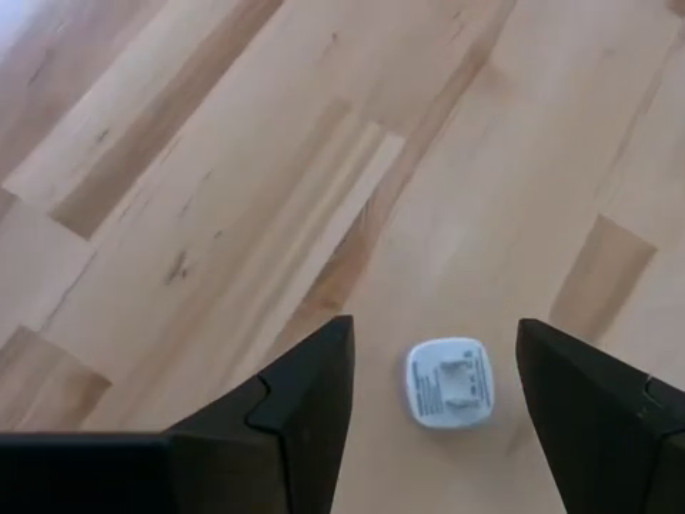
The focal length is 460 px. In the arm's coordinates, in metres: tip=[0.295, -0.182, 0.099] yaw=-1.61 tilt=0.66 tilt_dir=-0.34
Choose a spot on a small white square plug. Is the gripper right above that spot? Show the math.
Small white square plug: at (448, 384)
Where the gripper would land: (371, 363)
Gap right in the image ≈ 0.019 m
Gap up in the image ≈ -0.009 m
Image right, in the arm's axes = (cos(yaw), sin(yaw)) = (cos(-1.61), sin(-1.61)) = (-0.039, -0.999)
Image up, in the arm's axes = (-sin(yaw), cos(yaw)) = (0.999, -0.039)
Move = gap right × image right + gap up × image up = 0.019 × (-0.039, -0.999) + (-0.009) × (0.999, -0.039) = (-0.010, -0.019) m
Target = tip + move = (0.295, -0.182) + (-0.010, -0.019) = (0.285, -0.201) m
Distance to move = √((-0.010)² + (-0.019)²) = 0.021 m
Lined up (within 0.02 m)? 0.021 ≥ 0.02, so no
